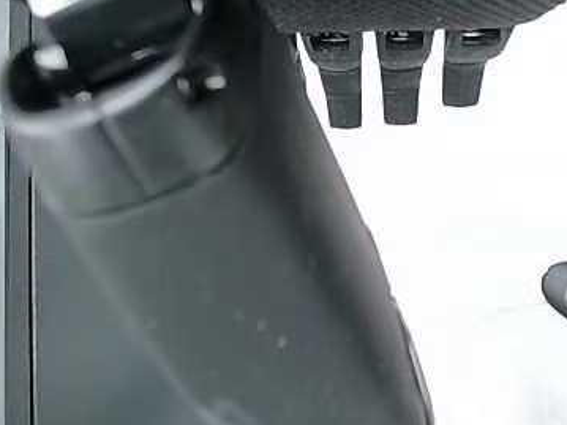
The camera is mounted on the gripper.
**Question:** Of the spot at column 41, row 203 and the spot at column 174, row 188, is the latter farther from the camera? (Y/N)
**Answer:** N.

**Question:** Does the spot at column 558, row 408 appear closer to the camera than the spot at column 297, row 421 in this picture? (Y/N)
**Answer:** N.

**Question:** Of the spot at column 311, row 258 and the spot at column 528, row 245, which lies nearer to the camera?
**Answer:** The spot at column 311, row 258.

